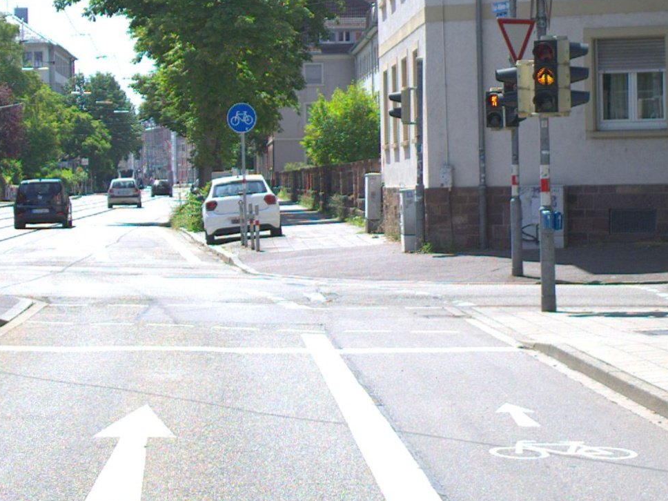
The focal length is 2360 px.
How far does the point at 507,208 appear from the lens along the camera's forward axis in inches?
1564

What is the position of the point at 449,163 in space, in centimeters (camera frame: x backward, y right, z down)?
(-3998, 195, -147)

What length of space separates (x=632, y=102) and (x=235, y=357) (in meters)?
20.4

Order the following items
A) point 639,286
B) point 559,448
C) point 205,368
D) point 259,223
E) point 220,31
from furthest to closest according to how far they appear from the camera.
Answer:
1. point 220,31
2. point 259,223
3. point 639,286
4. point 205,368
5. point 559,448

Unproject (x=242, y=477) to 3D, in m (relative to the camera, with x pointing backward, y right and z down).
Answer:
(-12.19, -0.47, 1.16)

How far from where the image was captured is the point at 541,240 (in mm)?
39120

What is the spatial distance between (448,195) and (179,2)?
132ft

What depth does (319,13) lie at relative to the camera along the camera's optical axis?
75.0 meters

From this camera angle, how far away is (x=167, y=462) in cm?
1271

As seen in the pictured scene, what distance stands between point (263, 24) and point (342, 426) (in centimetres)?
5306

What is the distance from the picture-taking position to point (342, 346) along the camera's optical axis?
2198cm

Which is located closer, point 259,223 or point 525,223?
point 525,223

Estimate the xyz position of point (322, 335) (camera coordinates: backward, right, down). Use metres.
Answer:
(-23.64, -0.11, 0.84)

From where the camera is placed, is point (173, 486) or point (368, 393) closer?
point (173, 486)

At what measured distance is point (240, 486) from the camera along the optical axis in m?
11.8

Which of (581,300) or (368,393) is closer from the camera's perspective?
(368,393)

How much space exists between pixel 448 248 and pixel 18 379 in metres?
22.4

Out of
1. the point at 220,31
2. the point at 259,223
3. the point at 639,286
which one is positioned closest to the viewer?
the point at 639,286

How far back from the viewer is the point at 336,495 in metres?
11.4

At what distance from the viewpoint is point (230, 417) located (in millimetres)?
15187

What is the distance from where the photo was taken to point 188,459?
12879 mm

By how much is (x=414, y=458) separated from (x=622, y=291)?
17.1 metres

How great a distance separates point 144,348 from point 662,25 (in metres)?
19.6
